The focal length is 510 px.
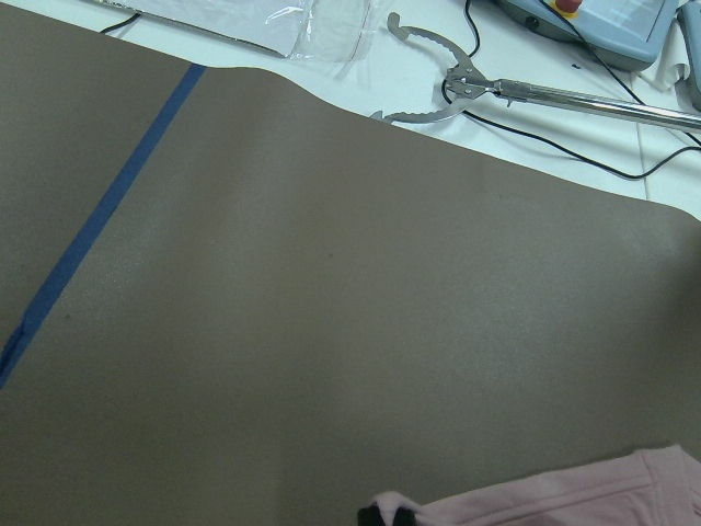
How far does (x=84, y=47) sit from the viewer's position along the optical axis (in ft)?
1.08

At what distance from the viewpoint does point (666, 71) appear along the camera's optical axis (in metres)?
0.63

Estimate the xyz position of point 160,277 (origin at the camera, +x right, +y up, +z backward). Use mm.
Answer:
(-95, -6, -254)

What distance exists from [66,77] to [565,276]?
32.7cm

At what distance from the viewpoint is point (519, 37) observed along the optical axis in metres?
0.63

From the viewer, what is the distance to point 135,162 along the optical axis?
0.945 ft

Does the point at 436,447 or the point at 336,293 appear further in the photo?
the point at 336,293

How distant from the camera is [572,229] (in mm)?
326

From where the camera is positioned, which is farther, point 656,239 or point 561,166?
point 561,166

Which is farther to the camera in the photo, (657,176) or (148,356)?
(657,176)

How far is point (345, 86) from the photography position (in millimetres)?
520

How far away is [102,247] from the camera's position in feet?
0.84

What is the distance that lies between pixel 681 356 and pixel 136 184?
1.058 ft

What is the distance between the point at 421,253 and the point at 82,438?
190 mm

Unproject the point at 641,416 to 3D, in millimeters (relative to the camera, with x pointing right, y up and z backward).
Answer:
(152, -79, -265)

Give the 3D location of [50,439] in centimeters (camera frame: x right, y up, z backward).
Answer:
(-12.3, -7.1, -20.8)

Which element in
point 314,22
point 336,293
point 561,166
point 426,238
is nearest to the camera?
point 336,293

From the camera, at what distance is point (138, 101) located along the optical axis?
313 millimetres

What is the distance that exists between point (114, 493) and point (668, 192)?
0.56 metres

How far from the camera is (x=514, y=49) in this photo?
612 millimetres

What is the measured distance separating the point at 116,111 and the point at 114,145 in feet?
0.09

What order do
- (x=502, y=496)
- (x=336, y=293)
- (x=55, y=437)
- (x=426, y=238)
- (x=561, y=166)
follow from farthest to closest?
(x=561, y=166) > (x=426, y=238) > (x=336, y=293) > (x=502, y=496) > (x=55, y=437)

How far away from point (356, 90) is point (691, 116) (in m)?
0.35
